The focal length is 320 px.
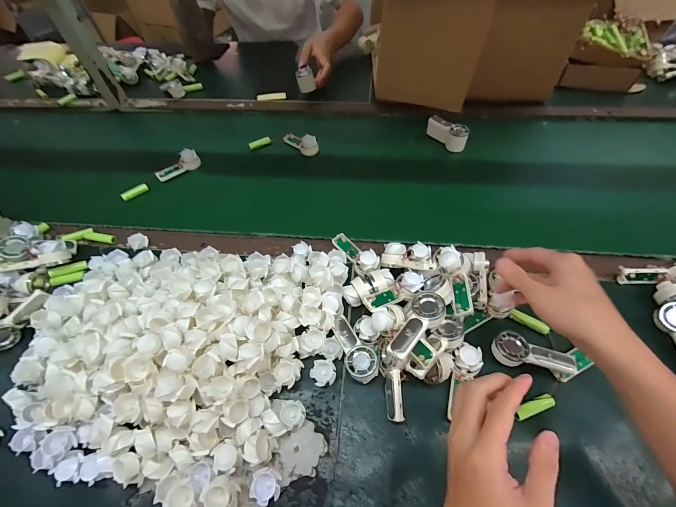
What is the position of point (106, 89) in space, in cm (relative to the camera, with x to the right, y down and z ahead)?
(-58.7, -41.8, 80.5)

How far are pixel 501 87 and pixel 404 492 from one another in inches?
36.72

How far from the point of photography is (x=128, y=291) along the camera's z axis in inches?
17.41

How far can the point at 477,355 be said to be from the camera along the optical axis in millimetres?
388

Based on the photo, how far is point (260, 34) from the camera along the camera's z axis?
1.057 meters

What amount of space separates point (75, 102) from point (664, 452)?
1.295 meters

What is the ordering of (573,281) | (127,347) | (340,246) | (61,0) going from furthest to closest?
(61,0), (340,246), (127,347), (573,281)

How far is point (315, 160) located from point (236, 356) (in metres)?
0.525

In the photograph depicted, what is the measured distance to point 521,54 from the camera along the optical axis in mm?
774

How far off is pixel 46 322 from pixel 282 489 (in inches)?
15.27

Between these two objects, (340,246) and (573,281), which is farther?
(340,246)

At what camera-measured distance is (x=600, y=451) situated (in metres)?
0.356

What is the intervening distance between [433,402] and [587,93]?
88.6 cm

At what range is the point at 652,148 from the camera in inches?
34.69

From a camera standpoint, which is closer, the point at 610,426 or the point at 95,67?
the point at 610,426

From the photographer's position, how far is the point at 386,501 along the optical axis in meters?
0.338

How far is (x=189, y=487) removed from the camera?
33.2cm

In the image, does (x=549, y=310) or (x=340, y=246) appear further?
(x=340, y=246)

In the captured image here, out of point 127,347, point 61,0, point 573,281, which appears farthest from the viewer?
point 61,0

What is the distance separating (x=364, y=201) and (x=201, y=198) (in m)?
0.387

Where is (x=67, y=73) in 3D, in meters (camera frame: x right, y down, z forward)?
(-0.768, -0.510, 0.899)

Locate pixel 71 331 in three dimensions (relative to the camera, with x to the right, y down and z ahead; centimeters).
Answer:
(-35.1, 10.3, 41.8)

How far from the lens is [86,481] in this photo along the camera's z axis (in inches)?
13.72
